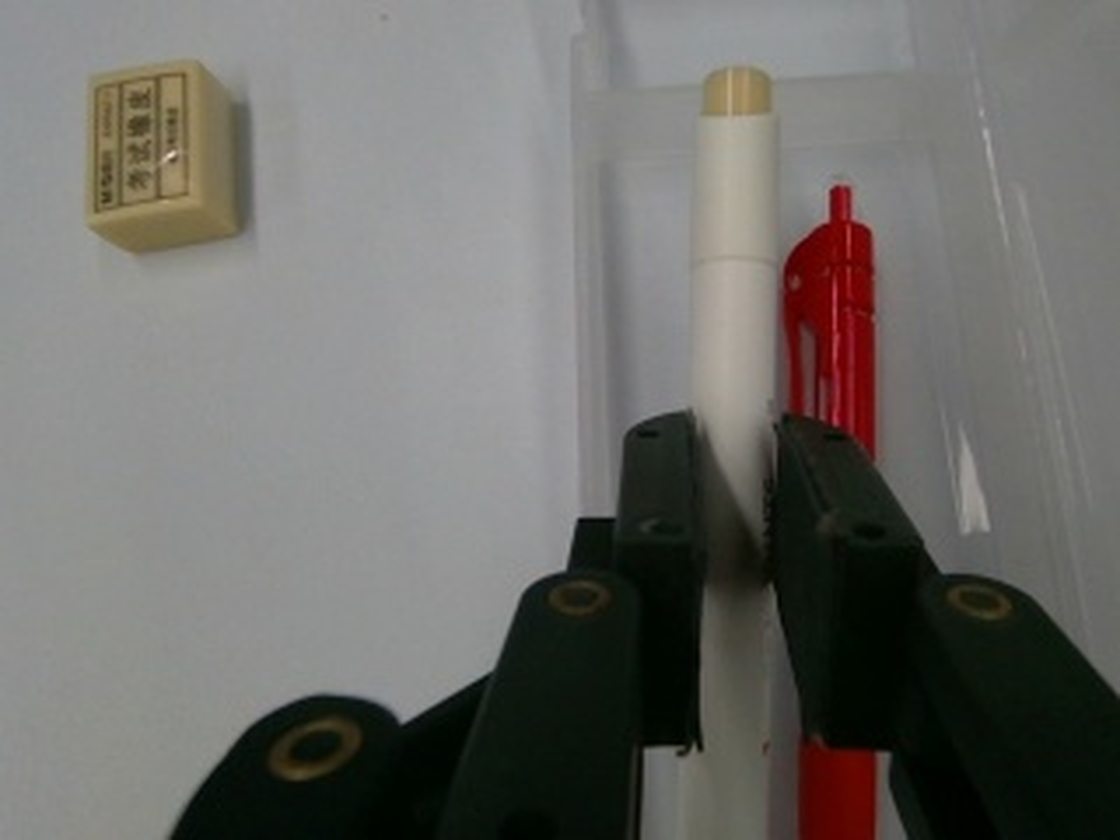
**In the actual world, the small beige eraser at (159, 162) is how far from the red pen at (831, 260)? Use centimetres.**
12.5

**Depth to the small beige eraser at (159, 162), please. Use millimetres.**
141

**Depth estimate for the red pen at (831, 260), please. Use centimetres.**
13.1

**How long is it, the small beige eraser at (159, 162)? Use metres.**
0.035

